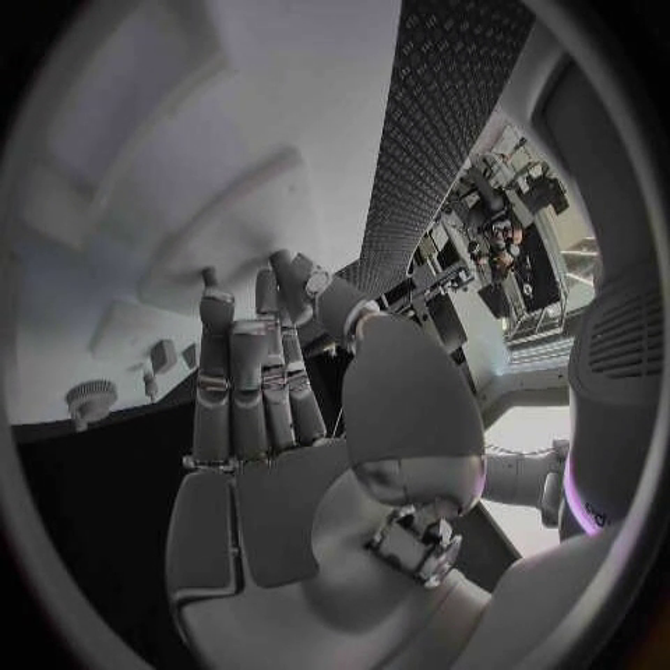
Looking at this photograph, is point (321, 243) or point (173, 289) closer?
point (173, 289)

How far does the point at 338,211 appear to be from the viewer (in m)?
0.133

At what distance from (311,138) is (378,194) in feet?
0.303

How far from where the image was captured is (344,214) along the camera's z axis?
0.456ft

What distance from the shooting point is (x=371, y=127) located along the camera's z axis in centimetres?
7.8

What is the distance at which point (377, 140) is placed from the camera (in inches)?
3.43

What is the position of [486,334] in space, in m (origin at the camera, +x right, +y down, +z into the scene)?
(2.786, -0.002, 2.677)

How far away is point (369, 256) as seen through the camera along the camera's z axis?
25.8cm

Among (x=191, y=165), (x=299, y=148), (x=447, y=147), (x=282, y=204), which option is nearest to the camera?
(x=191, y=165)

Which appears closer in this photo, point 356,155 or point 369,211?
point 356,155

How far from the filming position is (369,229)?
193 millimetres

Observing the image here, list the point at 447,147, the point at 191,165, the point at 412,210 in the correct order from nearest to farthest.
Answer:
the point at 191,165
the point at 447,147
the point at 412,210

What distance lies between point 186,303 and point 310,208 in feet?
0.335

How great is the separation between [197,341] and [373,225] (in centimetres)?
21.0

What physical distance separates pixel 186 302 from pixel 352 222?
0.144m

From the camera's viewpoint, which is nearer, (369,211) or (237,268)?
(237,268)

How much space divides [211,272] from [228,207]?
0.037 metres

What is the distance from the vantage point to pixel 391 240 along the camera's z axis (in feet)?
0.820

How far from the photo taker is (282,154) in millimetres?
70

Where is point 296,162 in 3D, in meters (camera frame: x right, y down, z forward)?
(-0.017, -0.068, 0.077)

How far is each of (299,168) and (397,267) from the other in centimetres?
35.4

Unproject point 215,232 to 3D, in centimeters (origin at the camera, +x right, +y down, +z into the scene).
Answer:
(-5.8, -4.2, 8.0)

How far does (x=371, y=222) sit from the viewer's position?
0.182 m
